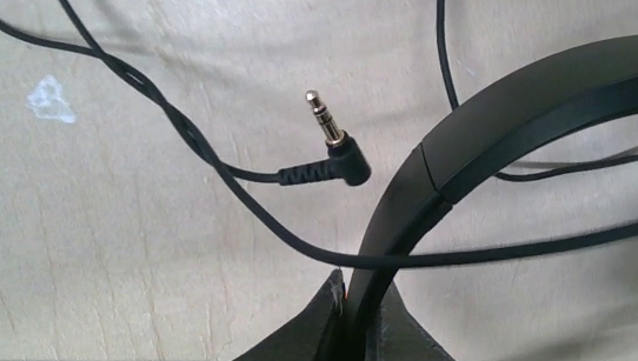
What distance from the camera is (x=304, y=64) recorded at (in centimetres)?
17.8

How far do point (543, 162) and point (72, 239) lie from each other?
18.6 cm

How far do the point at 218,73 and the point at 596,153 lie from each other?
13.7cm

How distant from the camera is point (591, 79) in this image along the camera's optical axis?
0.262 feet

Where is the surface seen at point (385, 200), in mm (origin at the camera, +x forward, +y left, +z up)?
(104, -14, -4)

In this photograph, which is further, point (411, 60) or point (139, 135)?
point (139, 135)

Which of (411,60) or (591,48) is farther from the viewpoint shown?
(411,60)

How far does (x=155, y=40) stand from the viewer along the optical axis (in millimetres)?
183

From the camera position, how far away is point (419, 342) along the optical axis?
0.305ft

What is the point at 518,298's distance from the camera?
7.65 inches

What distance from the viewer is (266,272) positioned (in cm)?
20.9

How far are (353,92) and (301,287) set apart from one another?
0.083 meters

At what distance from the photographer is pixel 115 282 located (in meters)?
0.222

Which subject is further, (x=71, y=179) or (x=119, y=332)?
(x=119, y=332)

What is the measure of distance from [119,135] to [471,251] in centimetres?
13.8

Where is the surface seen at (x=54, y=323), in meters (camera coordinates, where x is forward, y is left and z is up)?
(0.234, 0.113, -0.062)

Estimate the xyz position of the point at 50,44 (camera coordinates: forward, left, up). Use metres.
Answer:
(0.190, 0.092, 0.047)

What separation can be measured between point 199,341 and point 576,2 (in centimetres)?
19.8

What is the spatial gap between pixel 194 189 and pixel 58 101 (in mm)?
57

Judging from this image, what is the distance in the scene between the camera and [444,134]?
9.8cm

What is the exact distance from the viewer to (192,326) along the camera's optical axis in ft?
0.734

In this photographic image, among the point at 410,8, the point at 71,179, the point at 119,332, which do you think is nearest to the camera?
the point at 410,8

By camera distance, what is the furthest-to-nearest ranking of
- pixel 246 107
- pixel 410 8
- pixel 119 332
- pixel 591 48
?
pixel 119 332 > pixel 246 107 > pixel 410 8 > pixel 591 48
